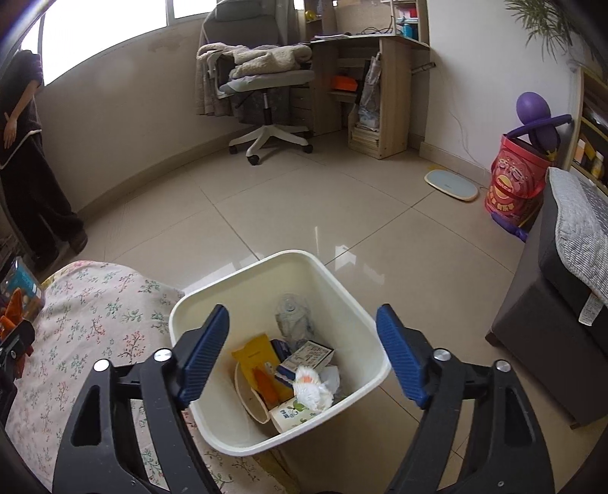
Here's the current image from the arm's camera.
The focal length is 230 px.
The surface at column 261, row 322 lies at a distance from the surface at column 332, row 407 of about 8.2 in.
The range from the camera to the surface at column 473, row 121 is 32.2 in.
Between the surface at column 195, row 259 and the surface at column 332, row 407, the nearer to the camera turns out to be the surface at column 332, row 407.
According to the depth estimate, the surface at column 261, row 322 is 14.3 in from the camera.
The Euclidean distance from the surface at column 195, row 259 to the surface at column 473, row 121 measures 55.0 in.
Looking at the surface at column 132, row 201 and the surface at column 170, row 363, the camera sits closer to the surface at column 170, row 363.
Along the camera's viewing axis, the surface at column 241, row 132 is 60.6 in out.
